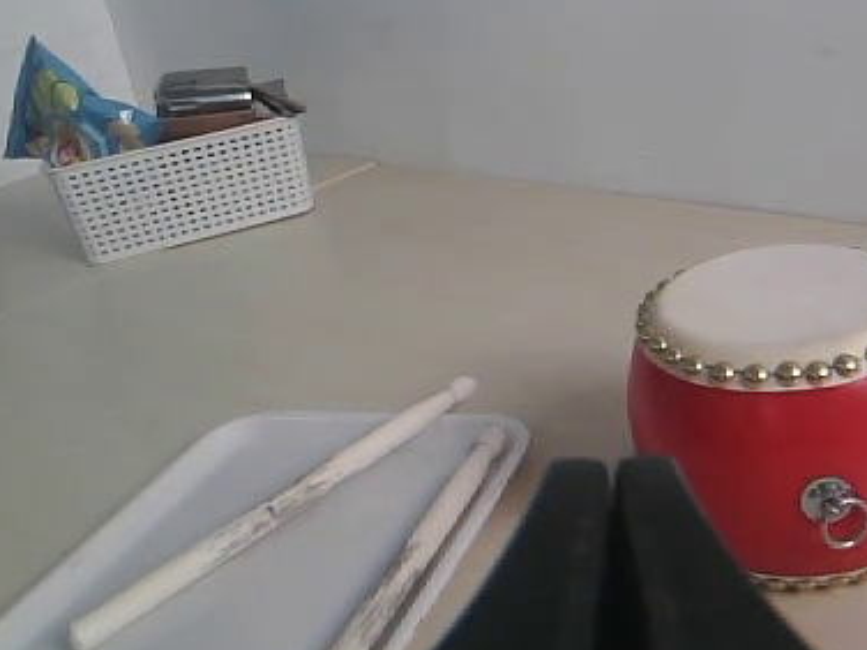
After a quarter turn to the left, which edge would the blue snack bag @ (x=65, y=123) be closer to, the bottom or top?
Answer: Bottom.
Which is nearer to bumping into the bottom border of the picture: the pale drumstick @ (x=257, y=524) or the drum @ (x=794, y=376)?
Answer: The pale drumstick.
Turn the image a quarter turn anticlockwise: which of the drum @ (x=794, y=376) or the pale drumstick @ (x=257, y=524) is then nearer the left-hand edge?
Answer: The drum.
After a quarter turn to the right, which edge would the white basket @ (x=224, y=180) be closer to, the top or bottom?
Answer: Top.
